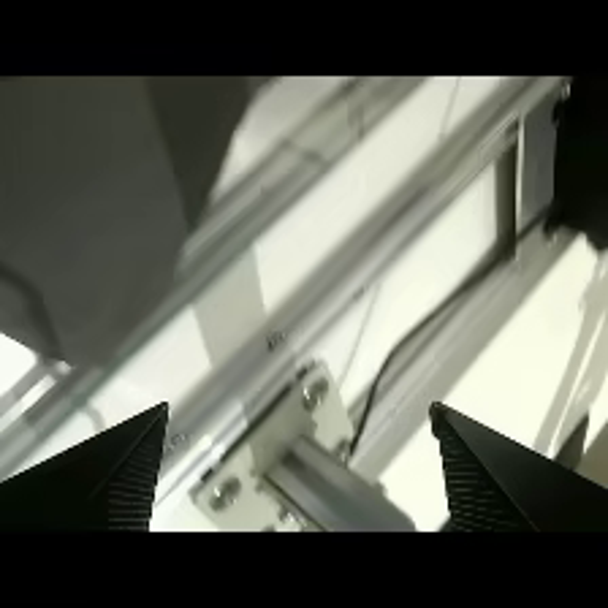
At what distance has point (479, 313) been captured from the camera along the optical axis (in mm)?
434

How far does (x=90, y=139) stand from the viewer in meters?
0.198

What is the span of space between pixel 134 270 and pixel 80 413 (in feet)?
0.202

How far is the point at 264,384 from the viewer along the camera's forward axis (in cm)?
30.9

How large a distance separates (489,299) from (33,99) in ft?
1.096

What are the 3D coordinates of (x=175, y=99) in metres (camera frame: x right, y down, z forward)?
(-0.035, -0.070, 0.212)

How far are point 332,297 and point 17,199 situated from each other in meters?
0.162

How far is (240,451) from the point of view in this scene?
0.318 m

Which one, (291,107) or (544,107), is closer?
(291,107)

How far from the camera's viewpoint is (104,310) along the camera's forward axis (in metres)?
0.230

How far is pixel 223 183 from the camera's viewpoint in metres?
0.246

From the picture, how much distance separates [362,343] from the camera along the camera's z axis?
35.1 cm

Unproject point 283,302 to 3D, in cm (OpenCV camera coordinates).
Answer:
(0.0, -0.6, 29.6)

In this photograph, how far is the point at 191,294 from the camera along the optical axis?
0.259 meters

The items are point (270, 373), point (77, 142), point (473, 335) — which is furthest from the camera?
point (473, 335)

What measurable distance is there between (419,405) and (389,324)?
9.5 cm

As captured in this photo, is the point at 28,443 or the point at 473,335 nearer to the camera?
the point at 28,443

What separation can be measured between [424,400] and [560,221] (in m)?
0.150

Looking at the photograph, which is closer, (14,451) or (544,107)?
(14,451)

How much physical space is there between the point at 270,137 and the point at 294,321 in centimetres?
9.2

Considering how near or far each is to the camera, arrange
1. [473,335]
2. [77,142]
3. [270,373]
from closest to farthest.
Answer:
1. [77,142]
2. [270,373]
3. [473,335]

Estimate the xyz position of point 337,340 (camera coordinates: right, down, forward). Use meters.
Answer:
(0.028, 0.013, 0.333)

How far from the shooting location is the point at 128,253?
22.9cm
